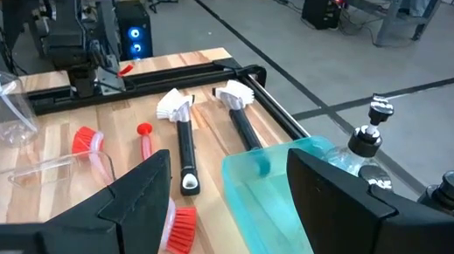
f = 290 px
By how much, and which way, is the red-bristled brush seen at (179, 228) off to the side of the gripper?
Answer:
Left 1.9 in.
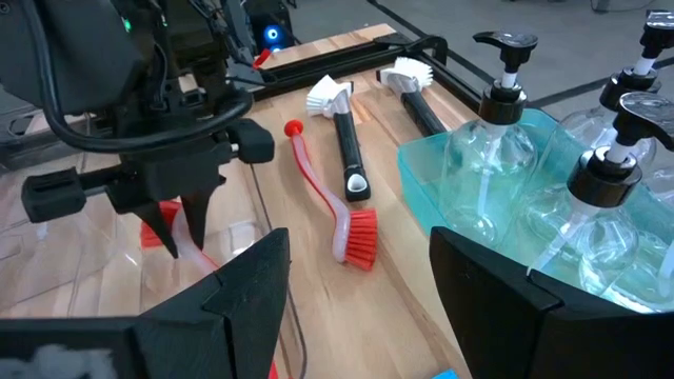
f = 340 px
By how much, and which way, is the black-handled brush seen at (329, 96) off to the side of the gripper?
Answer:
Left 0.8 in.
